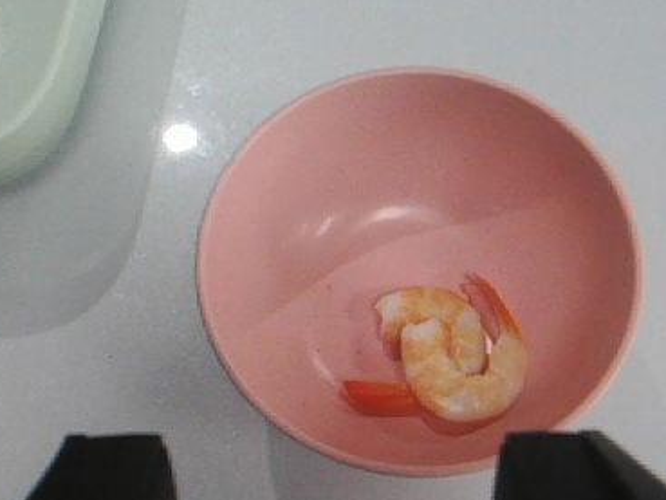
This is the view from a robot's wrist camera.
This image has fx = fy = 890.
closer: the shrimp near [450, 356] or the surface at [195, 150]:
shrimp near [450, 356]
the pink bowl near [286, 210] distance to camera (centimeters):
31
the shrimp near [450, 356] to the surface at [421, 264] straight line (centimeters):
4
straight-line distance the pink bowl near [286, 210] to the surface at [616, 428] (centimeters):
14
